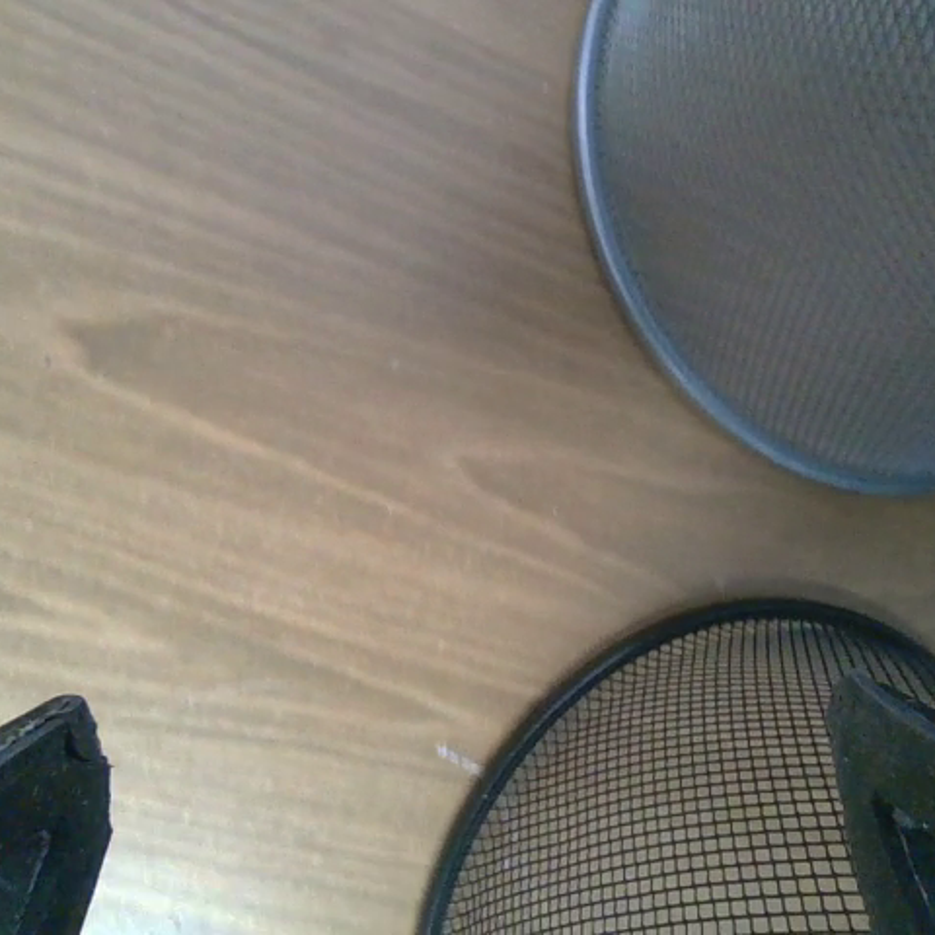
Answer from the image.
Input: In this image, how far are the gripper's fingertips from the grey bin located at <836, 199>?
Output: 25.1cm.
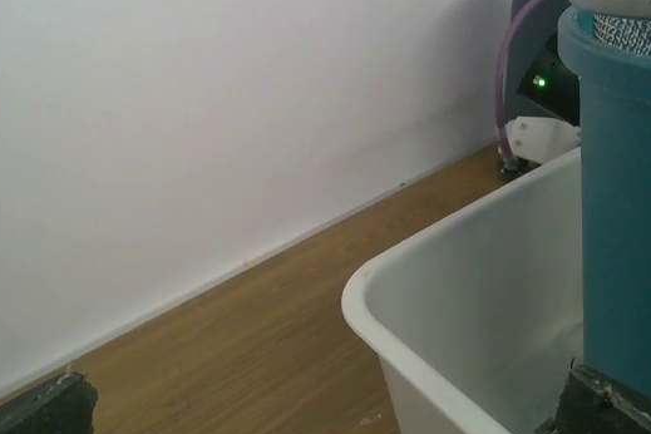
Input: In this image, how far are the gripper's fingertips from the white tub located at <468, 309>?
Output: 26.2cm.
